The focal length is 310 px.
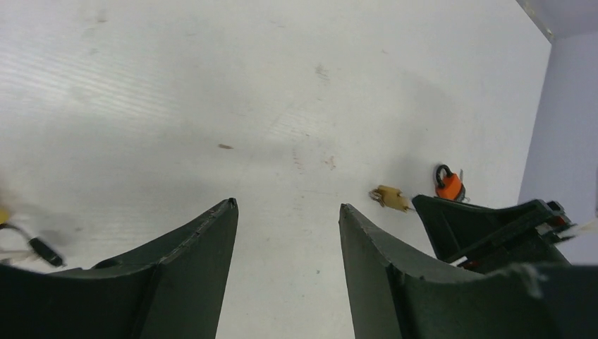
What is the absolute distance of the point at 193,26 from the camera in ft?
0.784

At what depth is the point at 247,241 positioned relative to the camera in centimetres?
29.5

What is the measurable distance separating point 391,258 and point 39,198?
0.229 meters

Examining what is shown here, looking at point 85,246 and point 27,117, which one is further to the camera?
point 85,246

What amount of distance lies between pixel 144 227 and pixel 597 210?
0.819m

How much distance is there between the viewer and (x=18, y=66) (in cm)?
18.5

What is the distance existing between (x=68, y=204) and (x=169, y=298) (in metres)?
0.185

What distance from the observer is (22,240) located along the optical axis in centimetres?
19.8

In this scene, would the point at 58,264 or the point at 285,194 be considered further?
the point at 285,194

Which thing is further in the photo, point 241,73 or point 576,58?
point 576,58

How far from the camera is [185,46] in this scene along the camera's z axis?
0.237 m

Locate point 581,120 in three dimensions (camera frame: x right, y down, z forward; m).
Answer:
(0.617, -0.115, 0.655)

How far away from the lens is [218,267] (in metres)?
0.119

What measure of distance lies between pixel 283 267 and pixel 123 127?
20.3 cm

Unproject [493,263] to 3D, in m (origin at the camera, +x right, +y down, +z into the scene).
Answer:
(0.176, 0.080, 0.270)

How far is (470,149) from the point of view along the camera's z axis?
0.524 metres

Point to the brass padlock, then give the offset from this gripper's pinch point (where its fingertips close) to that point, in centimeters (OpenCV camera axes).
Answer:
(392, 198), offset (12.4, 1.4, 23.2)

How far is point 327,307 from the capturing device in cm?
37.4

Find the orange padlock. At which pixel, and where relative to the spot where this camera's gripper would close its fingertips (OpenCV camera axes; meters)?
(448, 185), offset (0.238, 0.002, 0.317)
